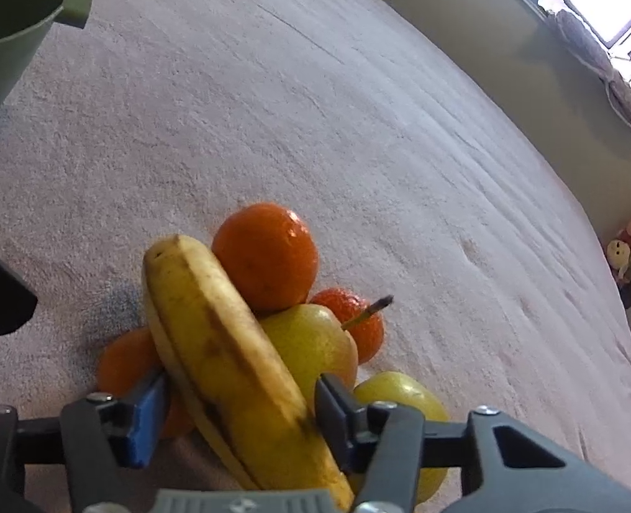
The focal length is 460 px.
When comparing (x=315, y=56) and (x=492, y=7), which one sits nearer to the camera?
(x=315, y=56)

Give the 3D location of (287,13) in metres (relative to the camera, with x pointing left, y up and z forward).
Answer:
(0.031, 0.364, 0.636)

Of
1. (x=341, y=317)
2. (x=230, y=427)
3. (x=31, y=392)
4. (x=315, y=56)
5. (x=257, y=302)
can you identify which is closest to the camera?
(x=230, y=427)

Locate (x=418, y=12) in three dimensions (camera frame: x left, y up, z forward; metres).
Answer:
(-0.530, 1.155, 1.983)

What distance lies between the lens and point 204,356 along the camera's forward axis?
130 mm

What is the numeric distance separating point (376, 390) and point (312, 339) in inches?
1.80

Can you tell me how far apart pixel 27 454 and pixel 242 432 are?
61 millimetres

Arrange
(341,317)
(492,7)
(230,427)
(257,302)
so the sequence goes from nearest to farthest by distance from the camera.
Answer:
(230,427)
(257,302)
(341,317)
(492,7)

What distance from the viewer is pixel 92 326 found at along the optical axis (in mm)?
188

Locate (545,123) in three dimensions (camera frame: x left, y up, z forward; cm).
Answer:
(-115.8, 64.9, 205.0)

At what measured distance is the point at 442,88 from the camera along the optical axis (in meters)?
0.94

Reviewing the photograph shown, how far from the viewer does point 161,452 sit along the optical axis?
0.574 feet

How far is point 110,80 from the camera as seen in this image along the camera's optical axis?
0.29m

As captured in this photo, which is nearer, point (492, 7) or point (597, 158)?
point (492, 7)

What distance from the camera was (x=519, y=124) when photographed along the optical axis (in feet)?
6.88

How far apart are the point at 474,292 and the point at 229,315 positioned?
350 millimetres

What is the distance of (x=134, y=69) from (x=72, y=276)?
7.83 inches

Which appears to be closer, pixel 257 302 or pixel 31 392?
pixel 31 392

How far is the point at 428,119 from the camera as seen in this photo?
2.327ft

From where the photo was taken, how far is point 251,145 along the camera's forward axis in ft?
1.14

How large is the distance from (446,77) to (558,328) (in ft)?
2.36

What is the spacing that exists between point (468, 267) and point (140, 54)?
0.36m

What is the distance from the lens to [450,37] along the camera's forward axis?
6.559 ft
